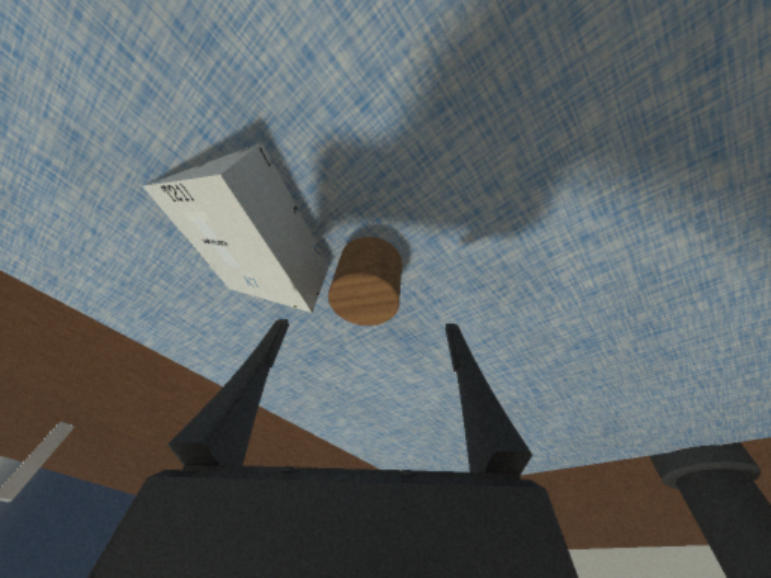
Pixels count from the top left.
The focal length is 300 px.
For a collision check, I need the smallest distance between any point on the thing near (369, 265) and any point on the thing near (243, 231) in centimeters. ~0.9cm
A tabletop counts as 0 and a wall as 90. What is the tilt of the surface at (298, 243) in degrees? ~90 deg
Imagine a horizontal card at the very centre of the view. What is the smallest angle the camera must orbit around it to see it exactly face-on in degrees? ~42 deg
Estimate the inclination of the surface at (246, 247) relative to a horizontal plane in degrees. ~28 deg
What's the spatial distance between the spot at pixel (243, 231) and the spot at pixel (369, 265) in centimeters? ~6.8cm
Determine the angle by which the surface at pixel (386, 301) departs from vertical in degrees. ~90 deg
